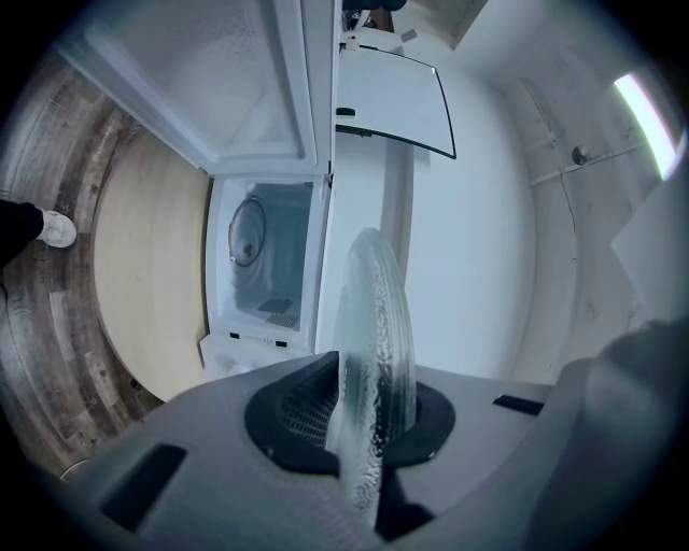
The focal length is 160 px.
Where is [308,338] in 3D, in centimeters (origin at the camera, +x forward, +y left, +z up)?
(29.4, 7.1, -12.5)

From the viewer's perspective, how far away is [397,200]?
102.3 centimetres

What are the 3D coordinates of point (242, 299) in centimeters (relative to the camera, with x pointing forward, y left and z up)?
(37.5, 26.4, -6.8)

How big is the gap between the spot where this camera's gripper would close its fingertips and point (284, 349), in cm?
24.5

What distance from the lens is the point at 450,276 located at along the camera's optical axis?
0.96 m

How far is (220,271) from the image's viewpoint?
28.7cm

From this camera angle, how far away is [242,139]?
6.22 inches

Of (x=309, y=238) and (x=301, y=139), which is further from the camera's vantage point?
(x=309, y=238)

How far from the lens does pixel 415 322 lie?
961 millimetres

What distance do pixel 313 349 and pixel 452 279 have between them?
3.371 feet

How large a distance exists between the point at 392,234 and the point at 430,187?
1.298 feet

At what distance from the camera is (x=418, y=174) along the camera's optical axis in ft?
2.93

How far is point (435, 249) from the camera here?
937 millimetres

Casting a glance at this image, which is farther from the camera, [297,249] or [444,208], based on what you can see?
[444,208]

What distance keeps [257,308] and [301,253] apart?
22.3 centimetres

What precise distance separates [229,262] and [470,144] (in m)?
1.75

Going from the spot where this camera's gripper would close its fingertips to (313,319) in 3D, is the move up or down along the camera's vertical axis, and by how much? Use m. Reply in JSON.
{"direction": "down", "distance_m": 0.031}

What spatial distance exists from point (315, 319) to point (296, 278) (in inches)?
10.51

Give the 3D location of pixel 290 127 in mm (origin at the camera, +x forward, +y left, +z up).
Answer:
(146, 64, 171)

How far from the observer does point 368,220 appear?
101.5cm

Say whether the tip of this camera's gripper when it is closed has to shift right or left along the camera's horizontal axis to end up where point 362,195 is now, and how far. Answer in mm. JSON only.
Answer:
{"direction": "right", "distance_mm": 103}

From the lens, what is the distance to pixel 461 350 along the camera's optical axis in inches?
40.15

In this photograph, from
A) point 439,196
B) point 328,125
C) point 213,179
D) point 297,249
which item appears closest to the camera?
point 328,125

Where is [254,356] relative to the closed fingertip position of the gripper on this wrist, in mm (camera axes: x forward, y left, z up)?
(155, 180, -105)

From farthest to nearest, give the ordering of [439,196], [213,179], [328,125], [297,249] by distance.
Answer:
[439,196]
[297,249]
[213,179]
[328,125]

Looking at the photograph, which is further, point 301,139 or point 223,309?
point 223,309

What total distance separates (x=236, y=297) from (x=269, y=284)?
16.5 cm
